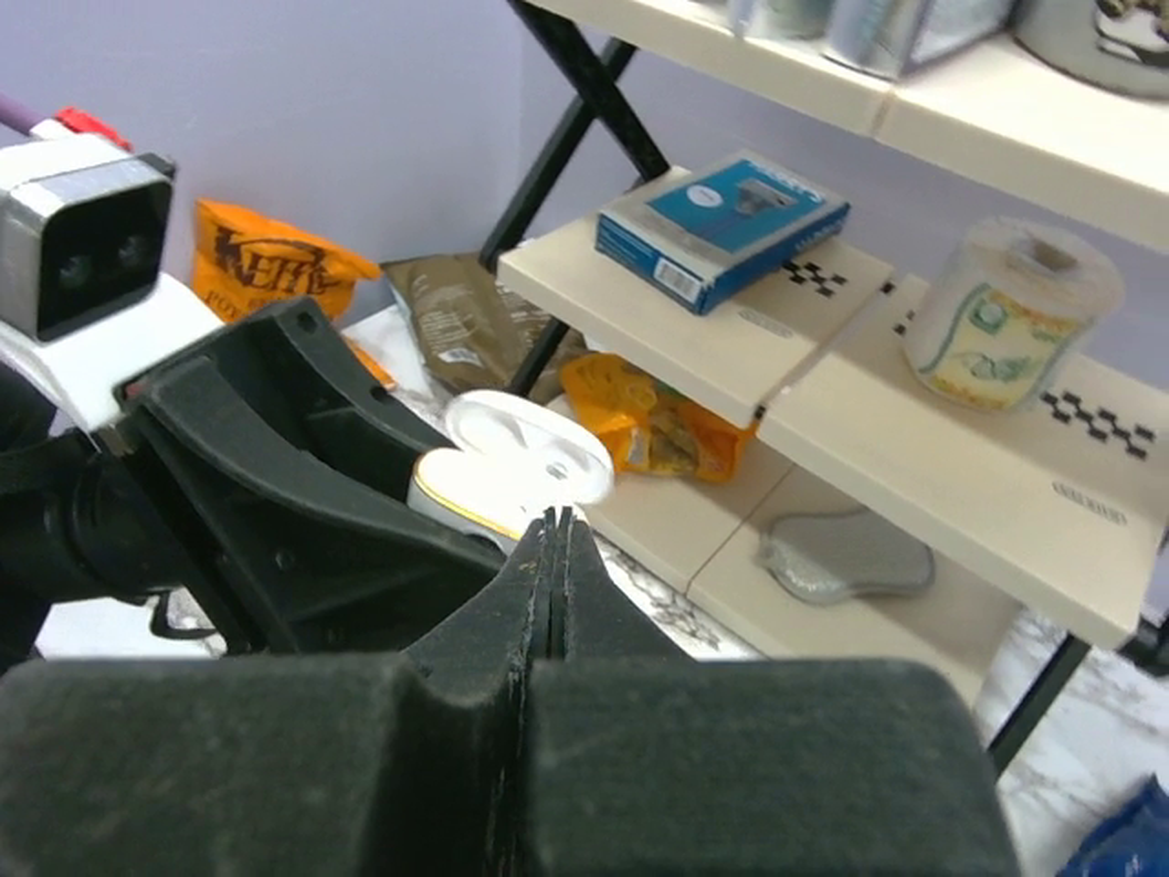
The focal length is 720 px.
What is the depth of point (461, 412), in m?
0.211
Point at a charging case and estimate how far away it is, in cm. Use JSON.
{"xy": [521, 461], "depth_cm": 21.4}
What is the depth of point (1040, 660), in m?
0.621
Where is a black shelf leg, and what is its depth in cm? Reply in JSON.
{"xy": [1069, 656], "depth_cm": 51.0}
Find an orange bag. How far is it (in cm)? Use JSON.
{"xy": [252, 260], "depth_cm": 66.4}
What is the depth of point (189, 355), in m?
0.200
